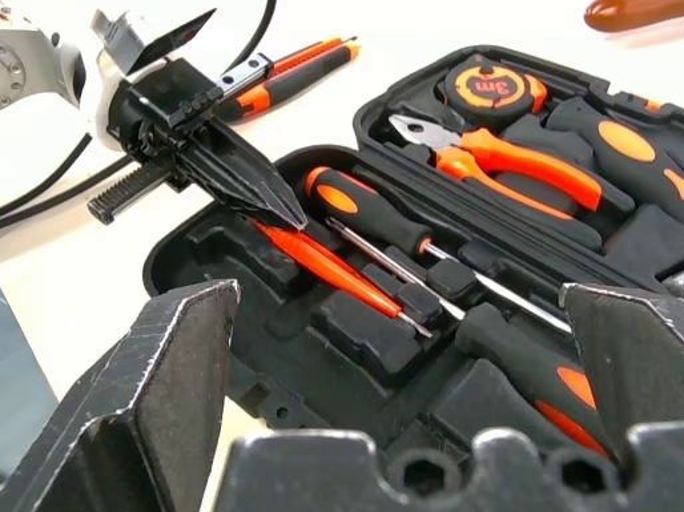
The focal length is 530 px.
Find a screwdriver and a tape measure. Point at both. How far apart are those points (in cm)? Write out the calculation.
Screwdriver: pixel (317, 258), depth ~ 26.0 cm
Tape measure: pixel (486, 91), depth ~ 33.9 cm
Difference in the image plane ~ 14.8 cm
Depth difference = 33.9 - 26.0 = 7.9 cm
Distance = sqrt(difference in the image plane**2 + depth difference**2) = sqrt(14.8**2 + 7.9**2) = 16.8 cm
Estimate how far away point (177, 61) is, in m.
0.247
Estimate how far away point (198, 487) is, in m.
0.075
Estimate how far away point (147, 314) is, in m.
0.075
